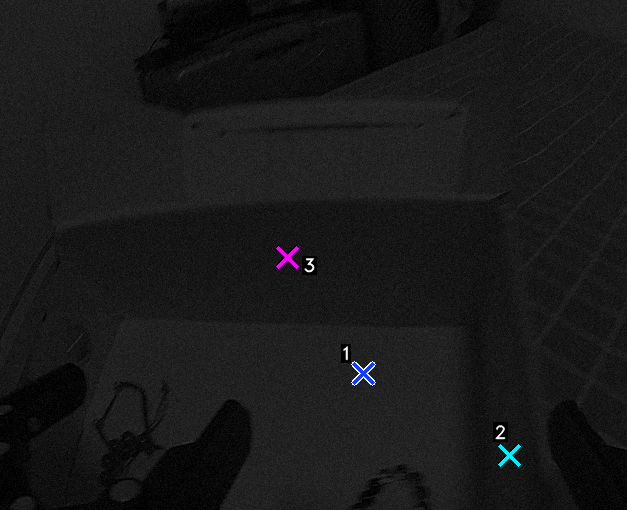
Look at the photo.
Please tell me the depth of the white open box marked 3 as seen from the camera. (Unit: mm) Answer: 268 mm.
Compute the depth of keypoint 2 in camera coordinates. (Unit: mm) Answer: 150 mm.
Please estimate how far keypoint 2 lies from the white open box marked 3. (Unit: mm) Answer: 178 mm.
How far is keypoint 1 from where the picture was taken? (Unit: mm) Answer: 278 mm.
